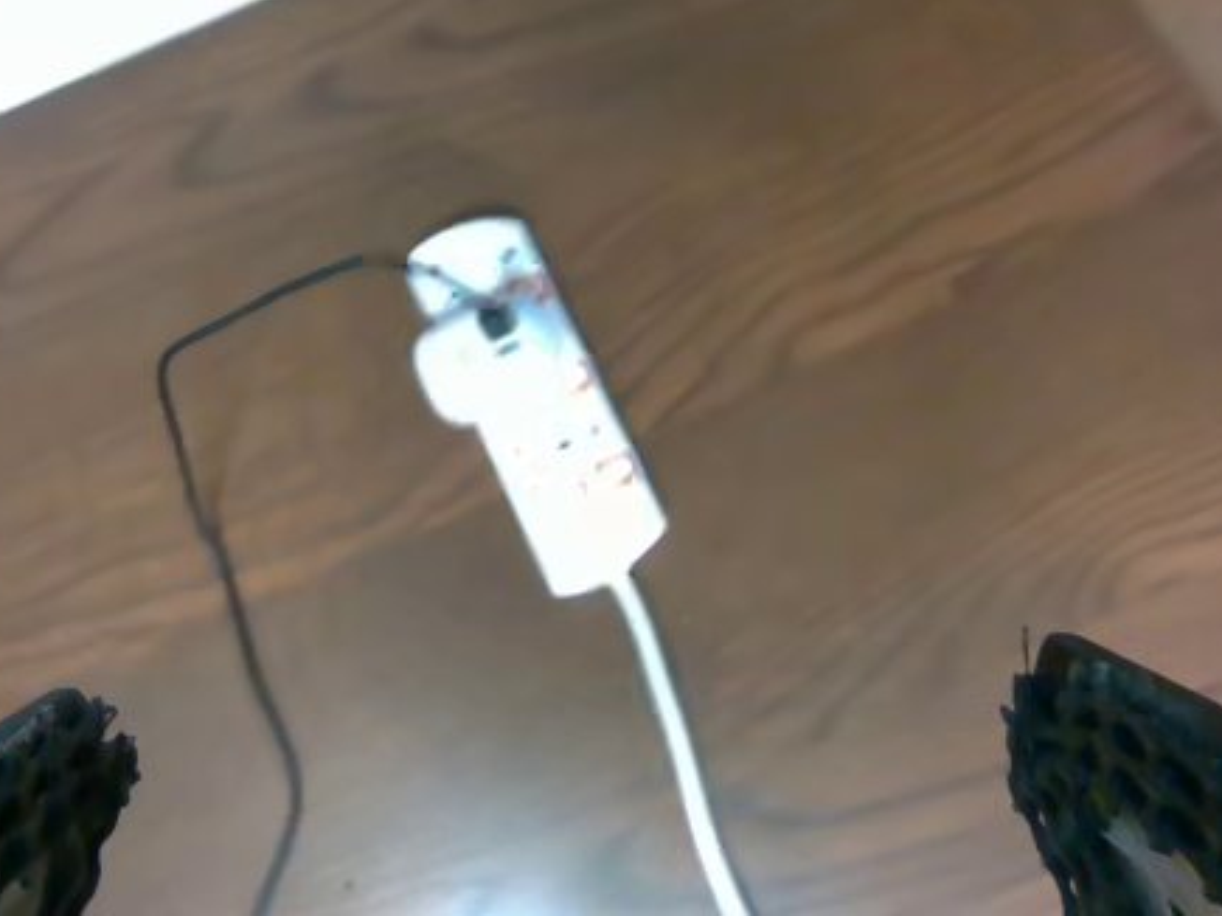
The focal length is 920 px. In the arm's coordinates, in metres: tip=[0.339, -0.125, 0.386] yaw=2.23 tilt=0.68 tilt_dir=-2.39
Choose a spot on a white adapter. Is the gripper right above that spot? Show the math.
White adapter: at (507, 372)
Where the gripper would land: (593, 656)
Gap right in the picture ≈ -0.040 m
Gap up in the picture ≈ 0.139 m
Picture right, in the arm's axes = (cos(yaw), sin(yaw)) = (cos(2.23), sin(2.23)) = (-0.612, 0.790)
Picture up, in the arm's axes = (-sin(yaw), cos(yaw)) = (-0.790, -0.612)
Move = gap right × picture right + gap up × picture up = -0.040 × (-0.612, 0.790) + 0.139 × (-0.790, -0.612) = (-0.085, -0.117) m
New position = tip + move = (0.339, -0.125) + (-0.085, -0.117) = (0.254, -0.242) m
Length of the move = √((-0.085)² + (-0.117)²) = 0.145 m
Lined up (within 0.02 m)? 0.145 ≥ 0.02, so no
